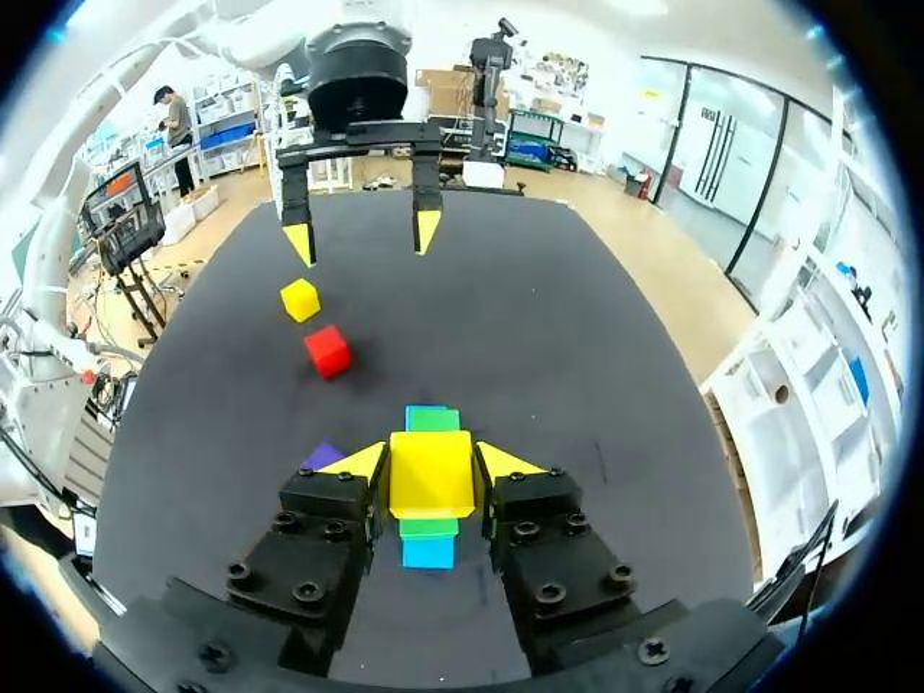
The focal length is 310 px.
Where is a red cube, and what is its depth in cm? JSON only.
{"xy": [328, 350], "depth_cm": 24.8}
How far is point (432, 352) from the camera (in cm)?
29.1
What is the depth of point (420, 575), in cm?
15.8
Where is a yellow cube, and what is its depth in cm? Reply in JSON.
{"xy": [299, 296], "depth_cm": 29.3}
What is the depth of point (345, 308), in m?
0.325
